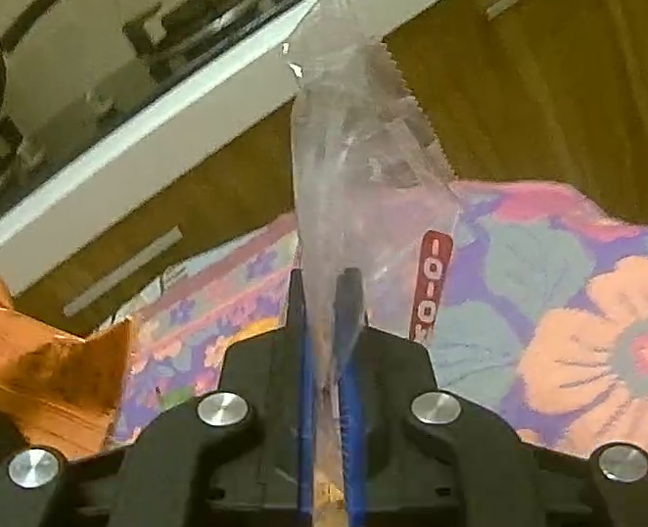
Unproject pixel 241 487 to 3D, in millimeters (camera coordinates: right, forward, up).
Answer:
(-11, 75, -30)

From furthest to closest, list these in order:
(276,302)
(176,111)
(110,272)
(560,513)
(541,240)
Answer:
(110,272)
(176,111)
(276,302)
(541,240)
(560,513)

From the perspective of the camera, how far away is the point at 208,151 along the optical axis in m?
0.51

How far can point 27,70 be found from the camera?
0.94 meters

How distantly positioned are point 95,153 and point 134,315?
0.16 meters

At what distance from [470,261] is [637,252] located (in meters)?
0.09

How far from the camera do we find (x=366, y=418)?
0.09 meters

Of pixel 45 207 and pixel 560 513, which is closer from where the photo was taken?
pixel 560 513

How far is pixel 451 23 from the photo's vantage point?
1.745 feet

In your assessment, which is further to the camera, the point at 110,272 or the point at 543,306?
the point at 110,272

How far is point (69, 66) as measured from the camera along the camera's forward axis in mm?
958

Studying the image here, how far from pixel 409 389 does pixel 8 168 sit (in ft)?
2.57

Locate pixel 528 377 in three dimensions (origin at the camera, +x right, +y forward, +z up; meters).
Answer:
(0.088, 0.252, -0.052)

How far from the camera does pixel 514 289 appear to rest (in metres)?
0.29

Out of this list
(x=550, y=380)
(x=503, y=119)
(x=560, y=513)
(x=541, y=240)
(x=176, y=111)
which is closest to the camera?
(x=560, y=513)

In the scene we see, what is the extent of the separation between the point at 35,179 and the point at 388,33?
387mm

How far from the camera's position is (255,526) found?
7.4cm

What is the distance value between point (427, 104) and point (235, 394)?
516mm

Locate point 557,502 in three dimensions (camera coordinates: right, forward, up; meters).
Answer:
(0.030, 0.072, -0.033)

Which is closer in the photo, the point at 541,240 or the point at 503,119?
the point at 541,240

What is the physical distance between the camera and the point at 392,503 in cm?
7.2

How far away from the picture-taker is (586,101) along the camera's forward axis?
618 mm

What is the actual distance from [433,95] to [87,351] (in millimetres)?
476
